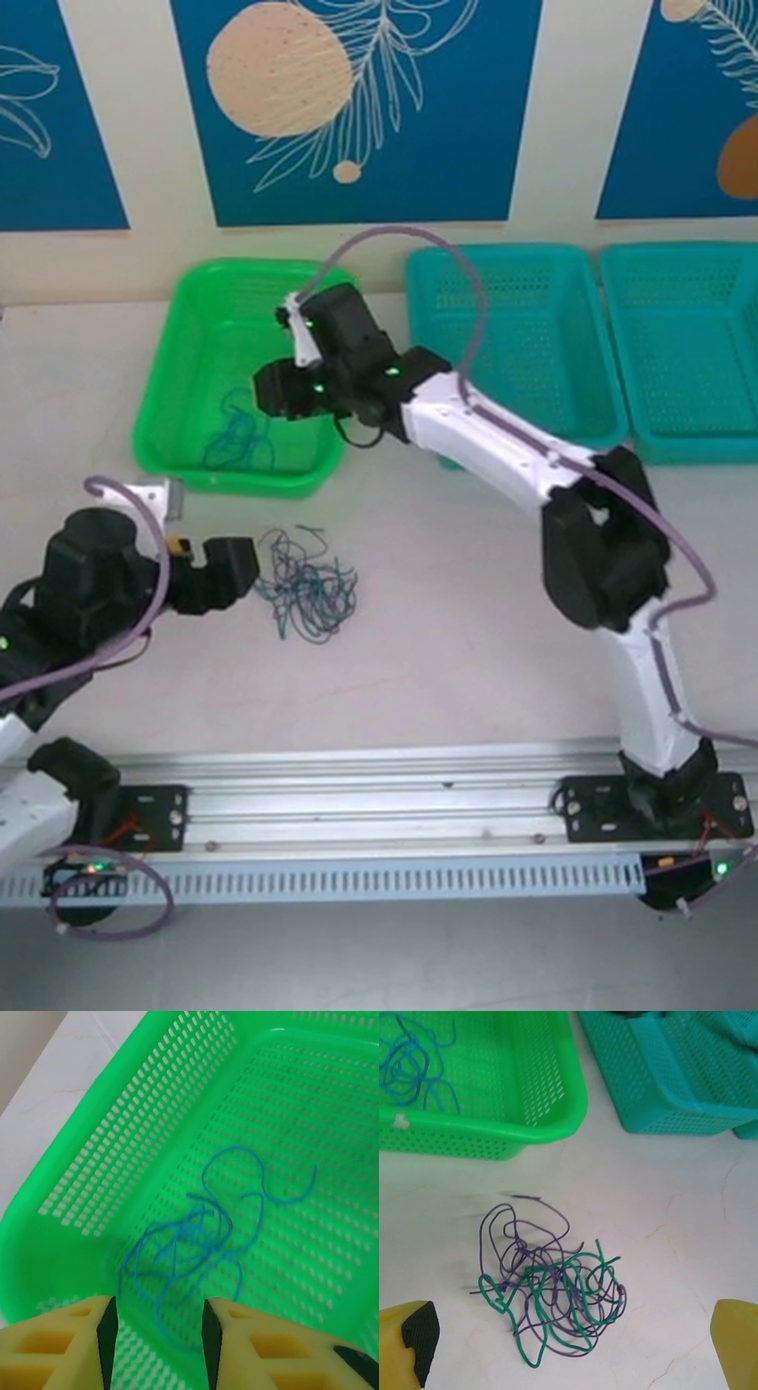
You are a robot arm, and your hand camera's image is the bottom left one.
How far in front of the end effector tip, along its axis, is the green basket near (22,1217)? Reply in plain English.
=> In the gripper's forward direction, the gap from the tips to the green basket near (22,1217) measures 13.6 centimeters.
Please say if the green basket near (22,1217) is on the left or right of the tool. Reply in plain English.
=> Relative to the end effector, the green basket near (22,1217) falls on the left.
